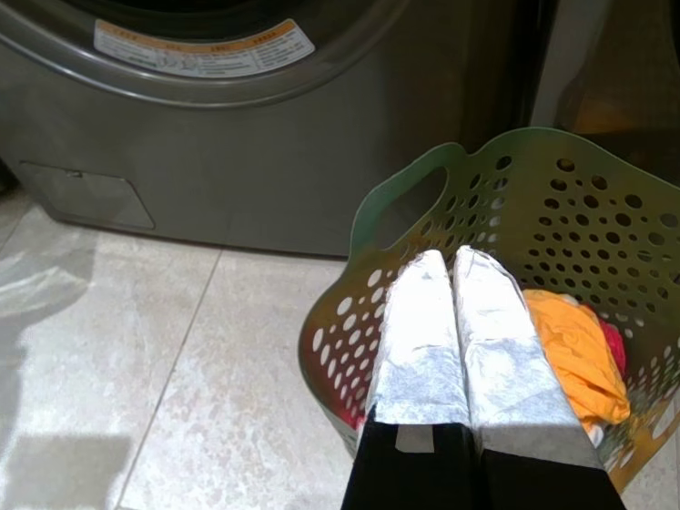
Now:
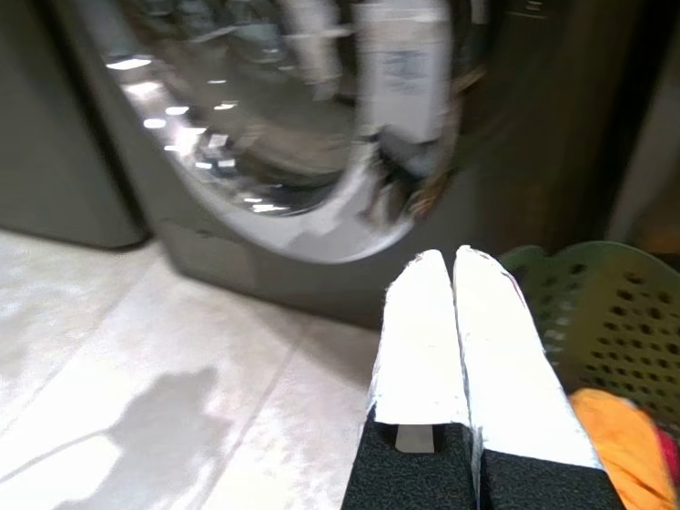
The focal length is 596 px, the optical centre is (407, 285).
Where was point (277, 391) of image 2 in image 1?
[193, 338]
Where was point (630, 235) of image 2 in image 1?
[557, 116]
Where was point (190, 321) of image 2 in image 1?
[83, 274]
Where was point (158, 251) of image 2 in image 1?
[29, 200]
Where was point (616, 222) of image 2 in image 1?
[541, 102]
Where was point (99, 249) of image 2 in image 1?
out of view
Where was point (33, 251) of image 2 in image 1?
out of view
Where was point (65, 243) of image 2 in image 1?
out of view
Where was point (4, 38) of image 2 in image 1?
out of view
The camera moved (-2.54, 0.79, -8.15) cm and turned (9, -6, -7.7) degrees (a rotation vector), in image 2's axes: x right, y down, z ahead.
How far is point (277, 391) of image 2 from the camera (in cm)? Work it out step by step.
Match in image 1: (193, 338)
Lens distortion: small
Without the rotation = (193, 338) rotated by (-9, 6, 7.7) degrees = (246, 406)
Shift in x = 246 − 277 = -31 px
Pixels from centre = 246 − 407 = -161 px
Depth = (focal length × move right − pixels from centre × move ahead) ÷ shift = (596 × (-2.54) − (-161) × (-8.15)) ÷ (-31) = (-1513.84 − 1312.15) ÷ (-31) = -2825.99 ÷ (-31) = 91.2 cm
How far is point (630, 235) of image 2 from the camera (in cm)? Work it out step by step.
Match in image 1: (557, 116)
Lens distortion: small
Without the rotation = (557, 116) rotated by (-9, 6, 7.7) degrees = (635, 235)
Shift in x = 635 − 630 = 5 px, too small to triangulate
Estimated depth ≈ 69.2 cm
